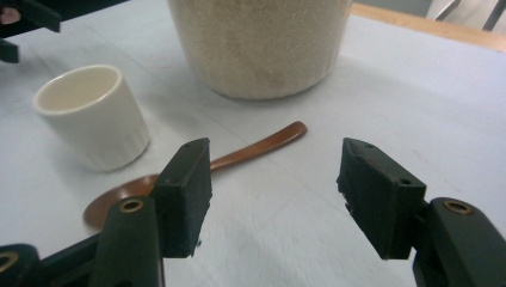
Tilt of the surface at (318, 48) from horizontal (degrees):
88
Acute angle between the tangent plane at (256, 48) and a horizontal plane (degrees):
89
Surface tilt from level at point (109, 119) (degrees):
88
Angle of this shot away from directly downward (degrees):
43
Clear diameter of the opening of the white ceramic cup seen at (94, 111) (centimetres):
5.8
